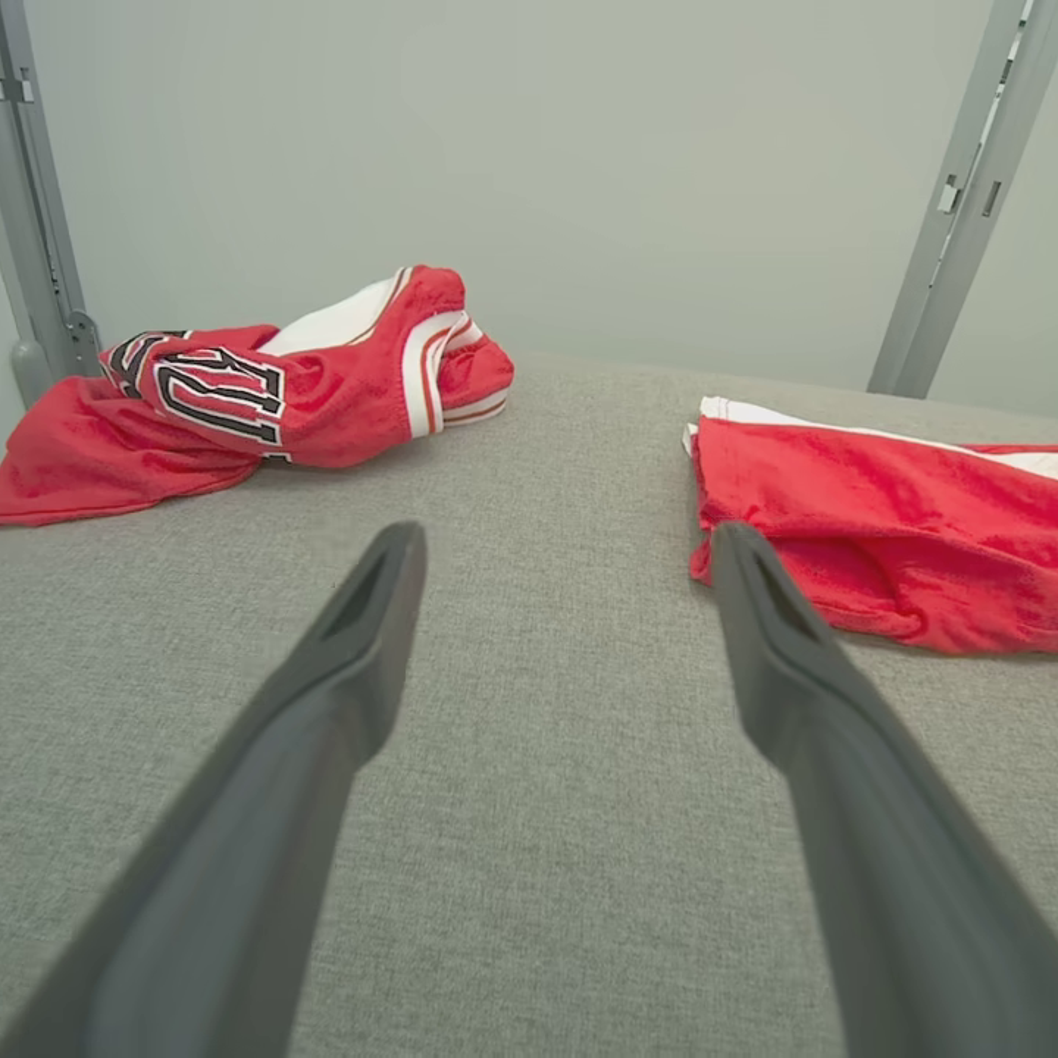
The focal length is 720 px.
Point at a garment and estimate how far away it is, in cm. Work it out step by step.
Pixel: (315, 391)
Edges: (4, 459), (491, 339)
Size in the image = sqrt((491 - 4)**2 + (459 - 339)**2) = 502 px
True size ~ 26.3 cm
Distance = focal length * true size / size in the image = 720 * 26.3 / 502 = 37.7 cm
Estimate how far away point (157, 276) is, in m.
0.850
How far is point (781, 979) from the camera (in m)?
0.198
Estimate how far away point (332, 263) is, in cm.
82.8
